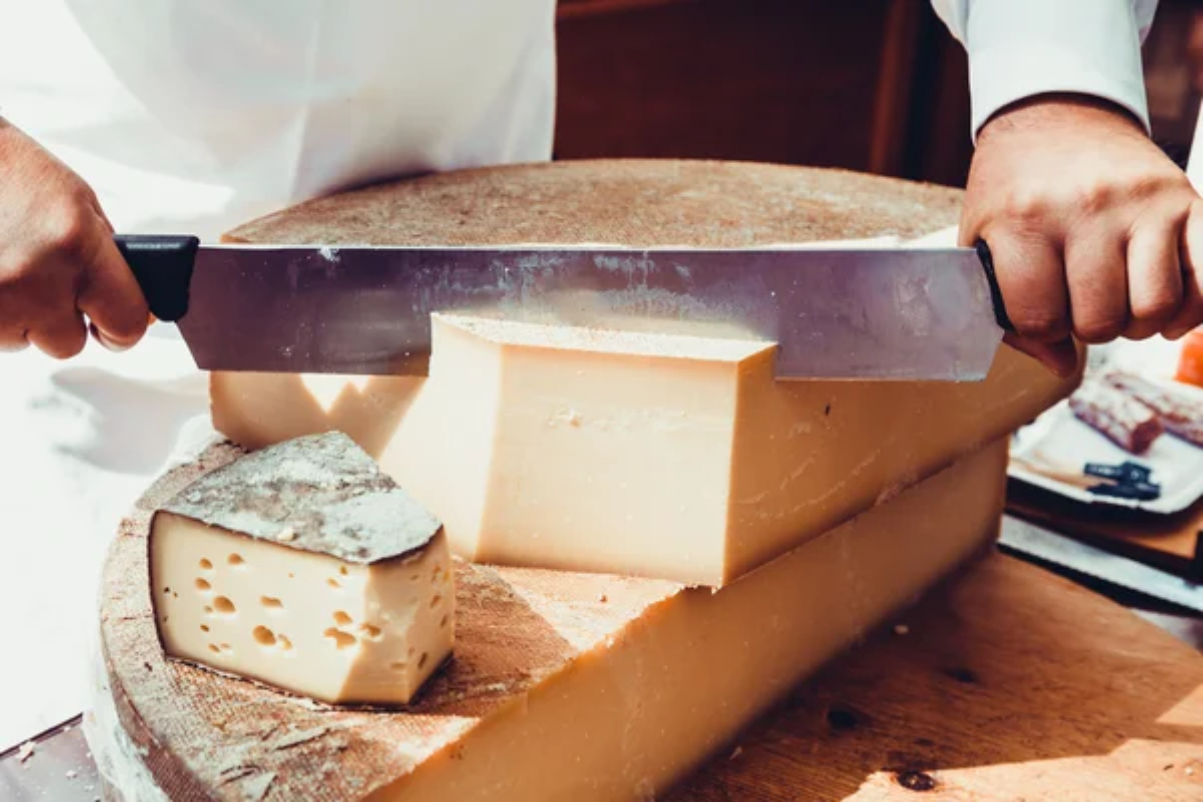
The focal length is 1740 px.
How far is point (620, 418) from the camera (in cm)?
74.6
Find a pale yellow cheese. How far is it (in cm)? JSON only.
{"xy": [638, 442], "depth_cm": 74.9}
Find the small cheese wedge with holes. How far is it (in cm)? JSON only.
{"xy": [303, 574], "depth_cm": 66.5}
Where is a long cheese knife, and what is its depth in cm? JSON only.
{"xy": [574, 289], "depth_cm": 74.8}
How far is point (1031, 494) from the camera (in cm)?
108.2
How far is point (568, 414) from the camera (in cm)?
74.6
